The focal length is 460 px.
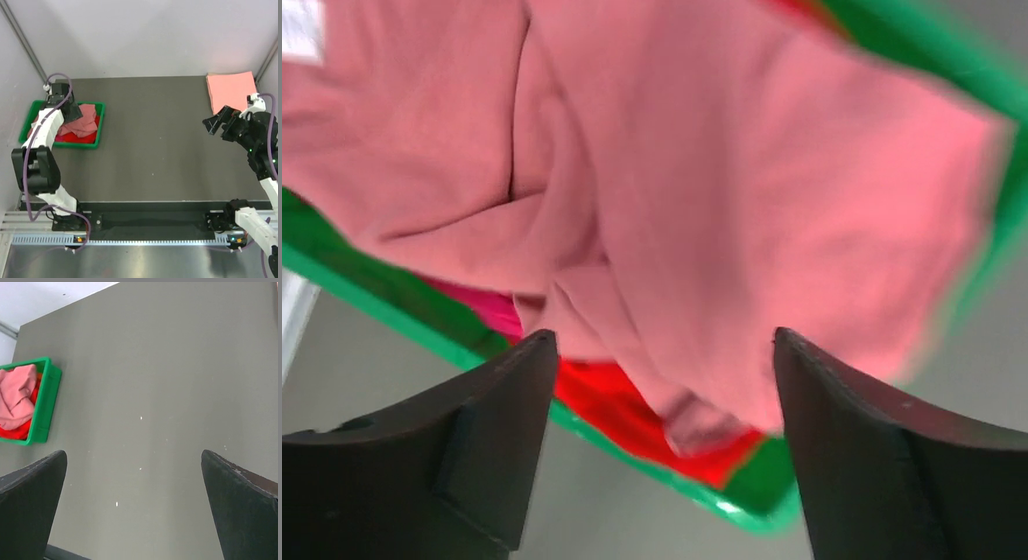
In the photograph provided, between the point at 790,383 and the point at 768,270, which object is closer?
the point at 790,383

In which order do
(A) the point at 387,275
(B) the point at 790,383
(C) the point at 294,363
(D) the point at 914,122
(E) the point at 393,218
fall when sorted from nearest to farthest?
(B) the point at 790,383 → (D) the point at 914,122 → (E) the point at 393,218 → (A) the point at 387,275 → (C) the point at 294,363

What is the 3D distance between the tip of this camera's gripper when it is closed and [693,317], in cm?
2.6

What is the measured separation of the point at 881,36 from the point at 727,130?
8.7 centimetres

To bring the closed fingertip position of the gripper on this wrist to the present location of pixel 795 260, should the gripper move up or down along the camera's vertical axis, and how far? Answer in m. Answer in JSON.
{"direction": "up", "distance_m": 0.027}

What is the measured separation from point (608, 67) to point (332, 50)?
126mm

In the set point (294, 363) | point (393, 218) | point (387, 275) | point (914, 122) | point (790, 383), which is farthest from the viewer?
point (294, 363)

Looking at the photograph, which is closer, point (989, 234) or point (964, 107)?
point (964, 107)

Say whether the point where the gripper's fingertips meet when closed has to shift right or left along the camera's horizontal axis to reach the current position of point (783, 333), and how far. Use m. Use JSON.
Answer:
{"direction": "right", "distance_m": 0.037}

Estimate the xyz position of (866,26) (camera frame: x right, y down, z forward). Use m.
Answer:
(0.084, -0.104, 0.184)

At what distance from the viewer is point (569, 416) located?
0.222 meters

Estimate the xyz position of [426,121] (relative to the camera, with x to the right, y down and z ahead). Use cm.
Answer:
(-9.8, -6.6, 18.8)

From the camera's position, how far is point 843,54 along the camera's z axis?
0.537 feet

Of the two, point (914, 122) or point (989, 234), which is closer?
point (914, 122)

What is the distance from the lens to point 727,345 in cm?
17.6

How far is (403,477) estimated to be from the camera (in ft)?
0.211

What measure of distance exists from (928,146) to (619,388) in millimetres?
164

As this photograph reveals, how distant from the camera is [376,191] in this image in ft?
0.636

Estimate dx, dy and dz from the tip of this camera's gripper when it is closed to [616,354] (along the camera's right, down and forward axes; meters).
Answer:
(-0.018, 0.010, 0.030)

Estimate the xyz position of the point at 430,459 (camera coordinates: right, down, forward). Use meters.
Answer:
(-0.037, 0.028, 0.071)

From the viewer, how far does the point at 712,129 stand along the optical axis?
0.539ft

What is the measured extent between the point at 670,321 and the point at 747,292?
31 millimetres

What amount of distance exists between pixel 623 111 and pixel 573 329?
0.284 ft

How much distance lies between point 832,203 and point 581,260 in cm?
10.0

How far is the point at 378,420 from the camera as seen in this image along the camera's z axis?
0.244 feet

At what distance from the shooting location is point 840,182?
166 millimetres

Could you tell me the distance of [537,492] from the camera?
30.3 centimetres
